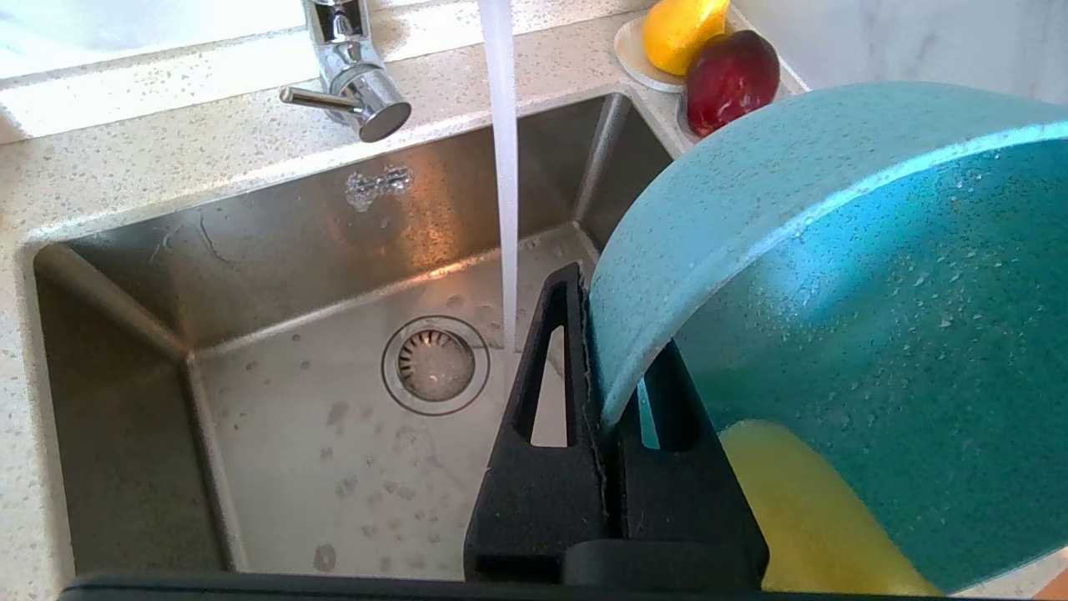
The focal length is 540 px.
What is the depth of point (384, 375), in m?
0.583
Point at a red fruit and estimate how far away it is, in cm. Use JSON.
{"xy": [732, 76], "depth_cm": 46.1}
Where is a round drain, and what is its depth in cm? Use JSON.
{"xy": [435, 357], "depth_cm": 59.9}
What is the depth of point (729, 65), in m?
0.462
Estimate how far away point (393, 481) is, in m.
0.534
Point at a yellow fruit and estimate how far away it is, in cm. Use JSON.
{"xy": [677, 30], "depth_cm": 49.5}
